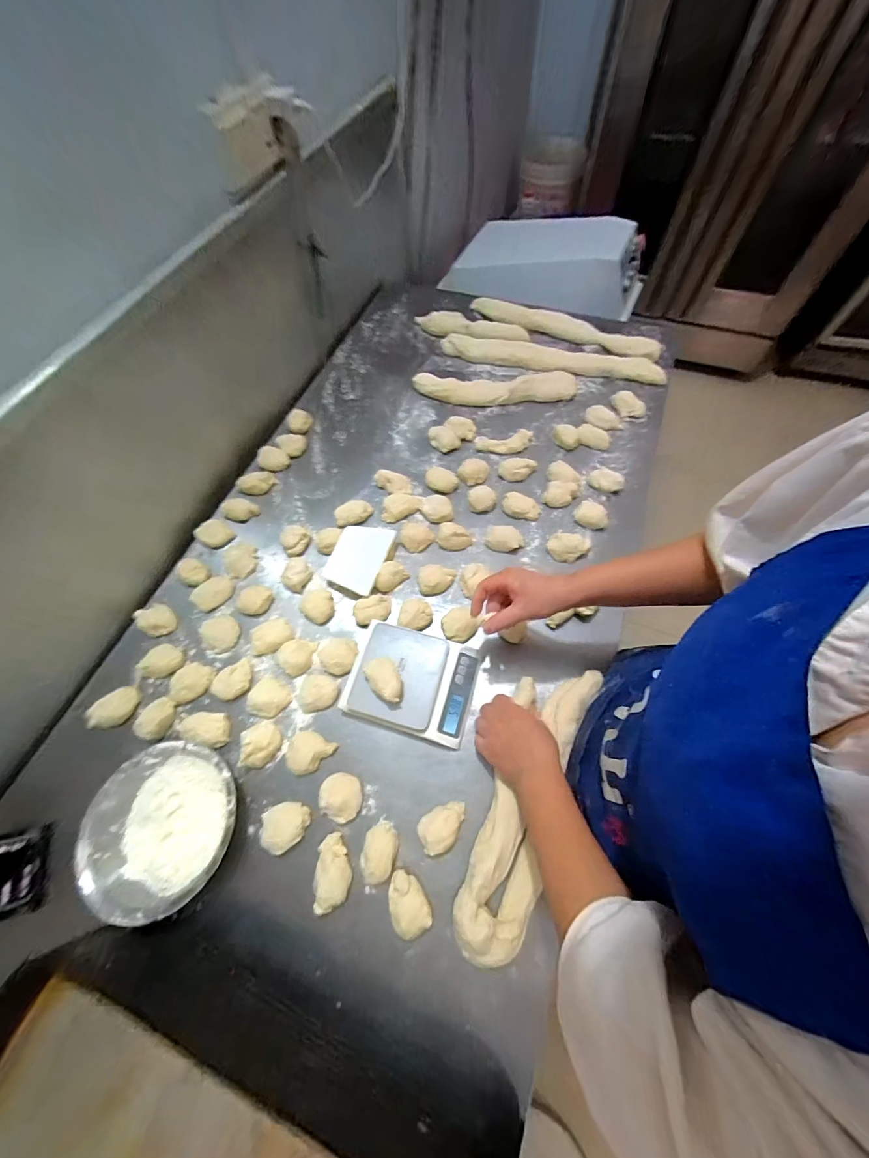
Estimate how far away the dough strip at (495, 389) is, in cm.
85.3
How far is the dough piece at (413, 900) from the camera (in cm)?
47.7
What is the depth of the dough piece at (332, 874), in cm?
49.3
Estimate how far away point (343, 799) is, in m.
0.51
